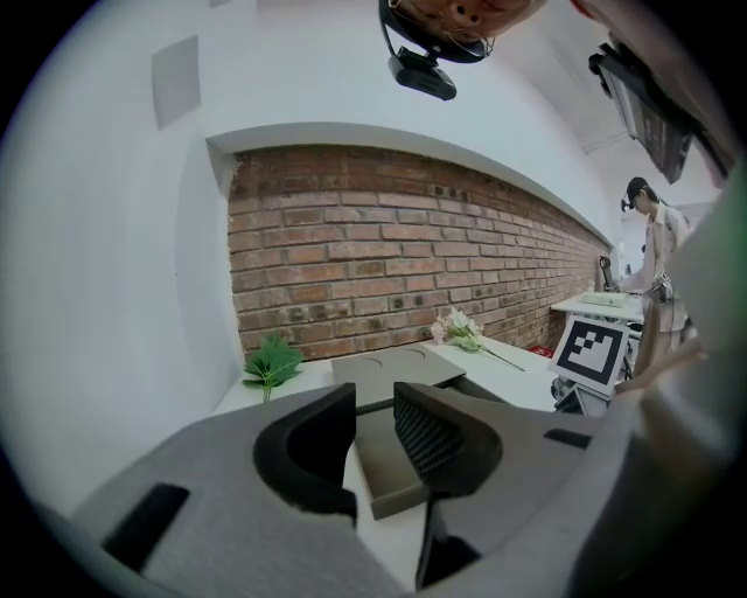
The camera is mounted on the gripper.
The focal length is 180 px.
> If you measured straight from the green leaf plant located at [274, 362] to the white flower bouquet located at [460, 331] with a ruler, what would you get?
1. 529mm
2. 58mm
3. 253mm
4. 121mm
1
